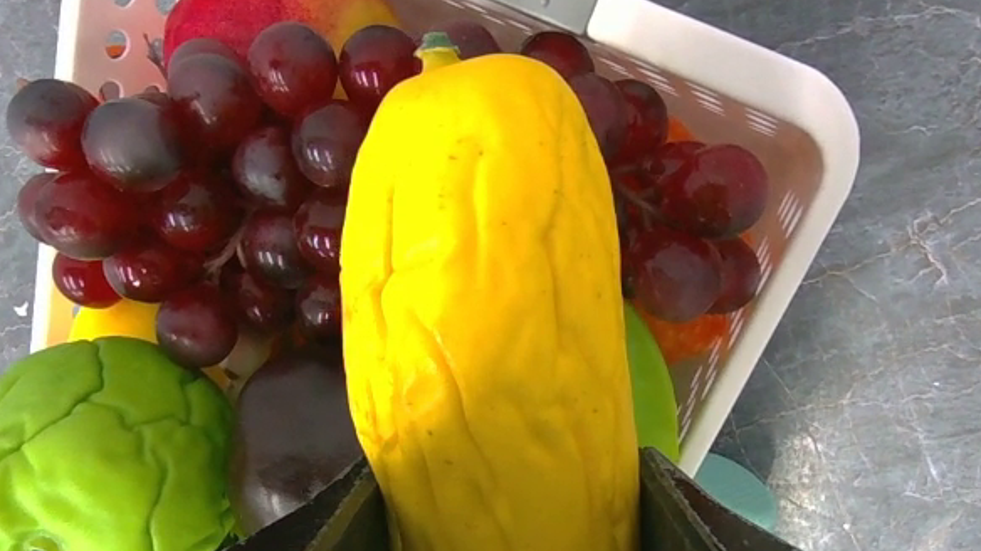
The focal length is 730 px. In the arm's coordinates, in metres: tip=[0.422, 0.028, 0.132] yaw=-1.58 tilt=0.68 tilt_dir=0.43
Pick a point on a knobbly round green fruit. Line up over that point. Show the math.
Knobbly round green fruit: at (86, 466)
Going straight down, the gripper lands at: (516, 458)
Offset right in the image ≈ -0.089 m
Offset up in the image ≈ -0.004 m
Image right, in the arm's axes = (cos(yaw), sin(yaw)) = (cos(-1.58), sin(-1.58)) = (-0.009, -1.000)
Image up, in the arm's axes = (-sin(yaw), cos(yaw)) = (1.000, -0.009)
Move = offset right × image right + offset up × image up = -0.089 × (-0.009, -1.000) + (-0.004) × (1.000, -0.009) = (-0.003, 0.089) m
Goal = tip + move = (0.422, 0.028) + (-0.003, 0.089) = (0.419, 0.117) m
Distance to move = √((-0.003)² + 0.089²) = 0.089 m
Lined up before the move (within 0.02 m)? 0.089 ≥ 0.02, so no
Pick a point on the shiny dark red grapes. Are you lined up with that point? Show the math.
Shiny dark red grapes: at (152, 158)
Going straight down, the gripper lands at: (516, 458)
Offset right in the image ≈ -0.086 m
Offset up in the image ≈ 0.060 m
Image right, in the arm's axes = (cos(yaw), sin(yaw)) = (cos(-1.58), sin(-1.58)) = (-0.009, -1.000)
Image up, in the arm's axes = (-sin(yaw), cos(yaw)) = (1.000, -0.009)
Move = offset right × image right + offset up × image up = -0.086 × (-0.009, -1.000) + 0.060 × (1.000, -0.009) = (0.061, 0.085) m
Goal = tip + move = (0.422, 0.028) + (0.061, 0.085) = (0.483, 0.113) m
Distance to move = √(0.061² + 0.085²) = 0.105 m
Lined up (within 0.02 m)? 0.105 ≥ 0.02, so no
